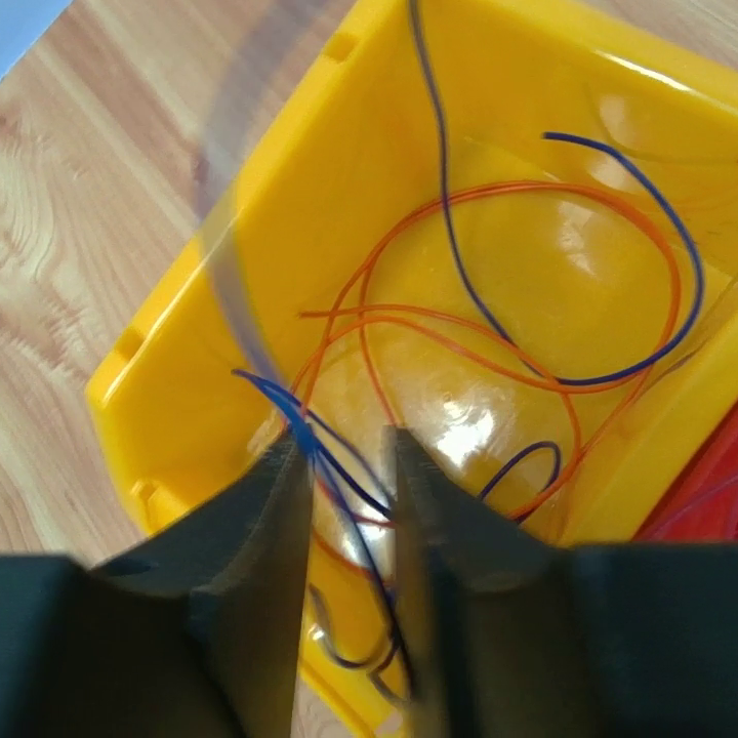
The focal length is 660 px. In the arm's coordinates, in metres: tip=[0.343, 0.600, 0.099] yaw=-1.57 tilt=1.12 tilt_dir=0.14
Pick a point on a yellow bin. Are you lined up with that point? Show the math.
Yellow bin: pixel (215, 261)
Going straight down, the gripper lands at: (411, 464)
Gap right in the picture: about -0.032 m
Gap up in the picture: about 0.044 m
Picture right, in the arm's axes = (cos(yaw), sin(yaw)) = (cos(-1.57), sin(-1.57)) = (0.001, -1.000)
Picture up, in the arm's axes = (-sin(yaw), cos(yaw)) = (1.000, 0.001)
Move = gap right * picture right + gap up * picture up = -0.032 * (0.001, -1.000) + 0.044 * (1.000, 0.001) = (0.044, 0.032) m
New position = tip + move = (0.343, 0.600) + (0.044, 0.032) = (0.387, 0.632) m
Length of the move = sqrt(0.044^2 + 0.032^2) = 0.054 m
Lined up (within 0.02 m)? 0.054 >= 0.02, so no
